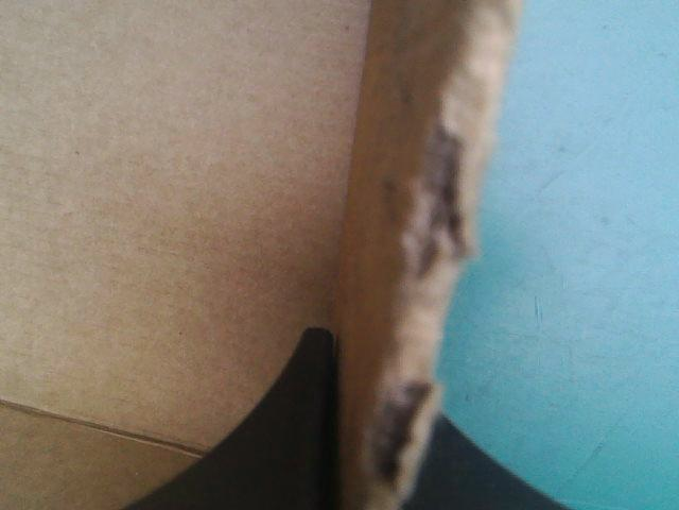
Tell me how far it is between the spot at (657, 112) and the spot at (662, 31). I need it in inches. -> Estimated: 0.9 in.
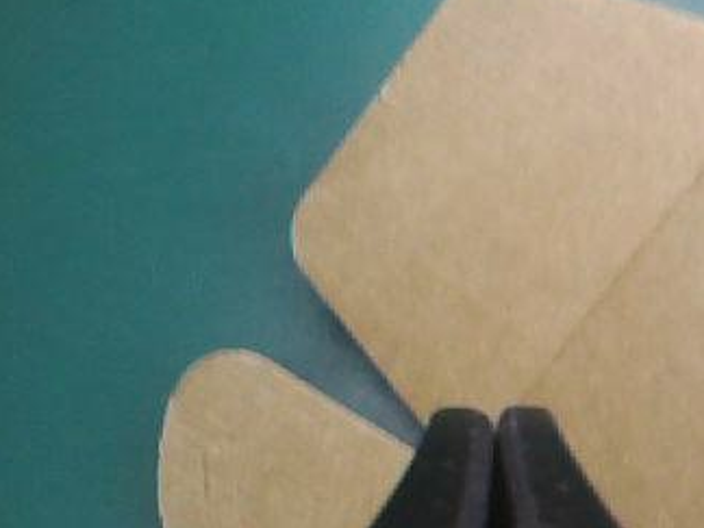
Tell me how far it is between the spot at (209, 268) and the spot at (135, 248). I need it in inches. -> Estimated: 1.2 in.
